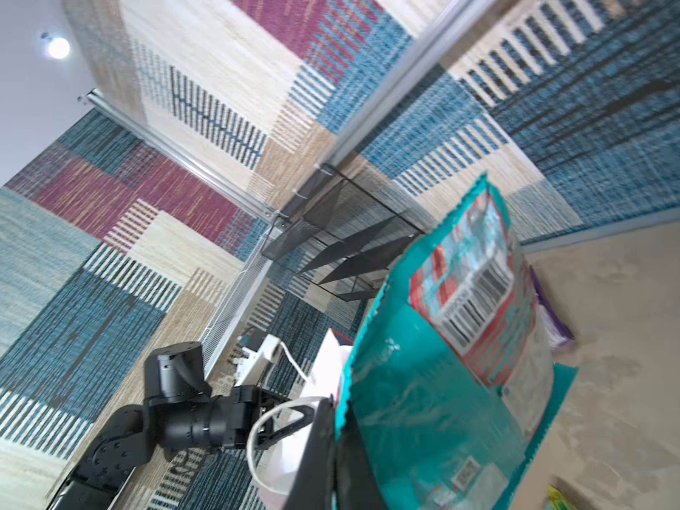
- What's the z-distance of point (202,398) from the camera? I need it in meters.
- 0.383 m
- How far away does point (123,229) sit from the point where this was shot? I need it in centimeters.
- 72.4 cm
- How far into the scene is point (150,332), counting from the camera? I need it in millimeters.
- 711 mm
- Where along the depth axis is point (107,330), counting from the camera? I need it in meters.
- 0.670 m
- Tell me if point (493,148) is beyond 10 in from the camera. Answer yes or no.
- yes
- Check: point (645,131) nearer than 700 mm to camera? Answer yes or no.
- yes
